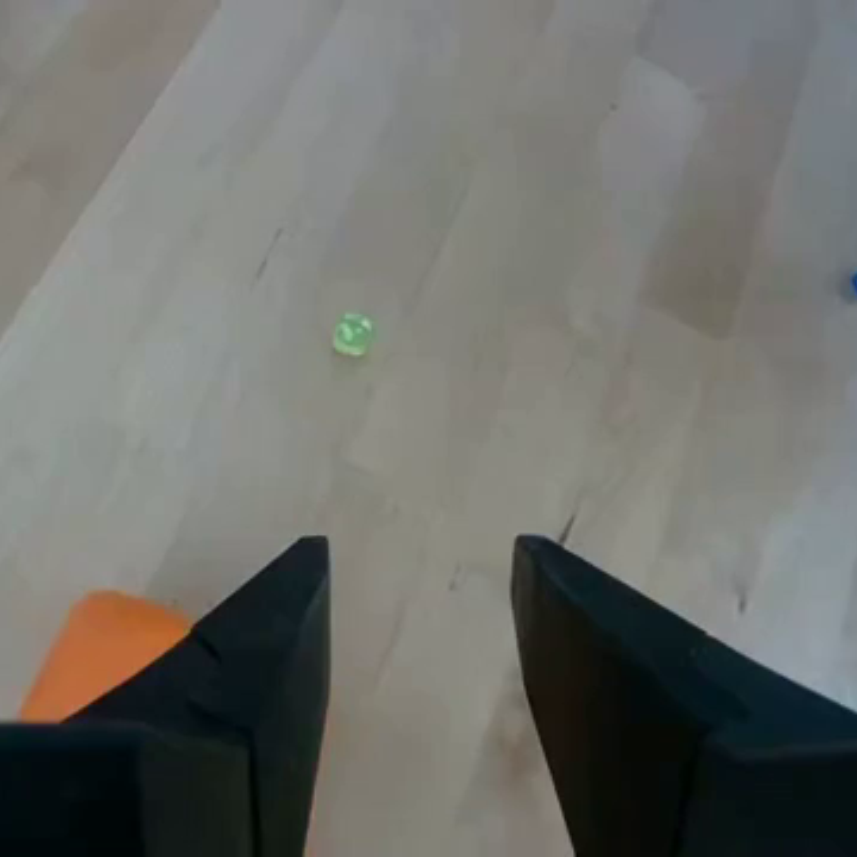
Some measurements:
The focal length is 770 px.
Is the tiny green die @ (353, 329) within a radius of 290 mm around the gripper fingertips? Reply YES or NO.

YES

